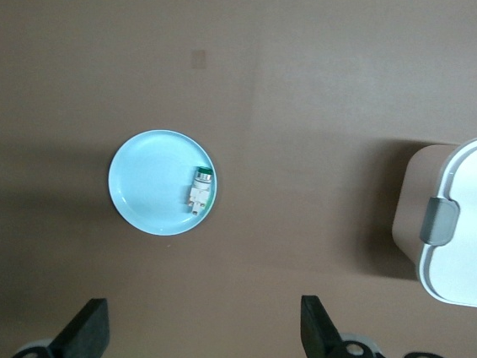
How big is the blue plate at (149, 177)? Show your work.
Real size ≈ 18.8 cm
Edge pixels: (108, 182), (217, 182)
Size in pixels = 217 - 108 = 109 px
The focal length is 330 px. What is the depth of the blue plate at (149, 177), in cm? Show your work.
Distance = focal length · real size / size in pixels = 330 · 18.8 / 109 = 56.9 cm
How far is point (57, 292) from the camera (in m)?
0.619
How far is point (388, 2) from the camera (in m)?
0.520
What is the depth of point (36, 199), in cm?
58.2
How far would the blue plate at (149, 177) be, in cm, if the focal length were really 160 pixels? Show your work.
Distance = focal length · real size / size in pixels = 160 · 18.8 / 109 = 27.6 cm
